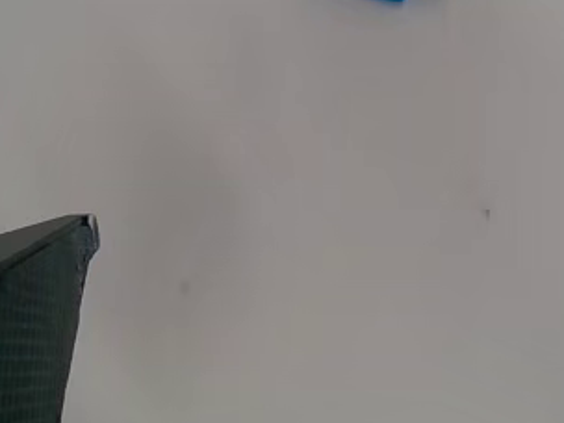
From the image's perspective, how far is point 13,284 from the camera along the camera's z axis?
7.7 centimetres

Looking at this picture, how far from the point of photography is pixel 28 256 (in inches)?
3.26

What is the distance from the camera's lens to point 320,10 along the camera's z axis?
0.227m

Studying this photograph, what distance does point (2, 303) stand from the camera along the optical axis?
0.242 ft

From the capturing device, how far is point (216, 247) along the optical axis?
192mm

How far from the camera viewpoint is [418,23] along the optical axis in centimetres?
22.8
